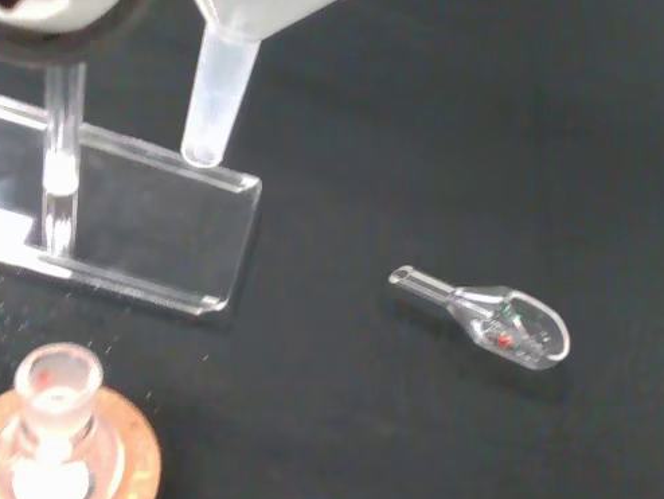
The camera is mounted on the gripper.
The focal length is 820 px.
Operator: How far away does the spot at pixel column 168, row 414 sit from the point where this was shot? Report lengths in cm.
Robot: About 37.7cm.
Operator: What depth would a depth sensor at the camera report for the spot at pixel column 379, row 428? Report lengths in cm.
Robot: About 40.4cm.
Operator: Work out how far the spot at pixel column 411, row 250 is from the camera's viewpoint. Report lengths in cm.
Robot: About 48.7cm.
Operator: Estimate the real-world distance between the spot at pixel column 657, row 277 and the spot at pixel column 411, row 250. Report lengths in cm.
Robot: About 17.3cm.
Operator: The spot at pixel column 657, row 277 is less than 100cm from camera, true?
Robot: Yep.
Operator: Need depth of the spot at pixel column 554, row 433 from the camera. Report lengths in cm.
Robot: About 43.2cm.
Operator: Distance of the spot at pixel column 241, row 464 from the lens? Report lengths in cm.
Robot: About 37.2cm.
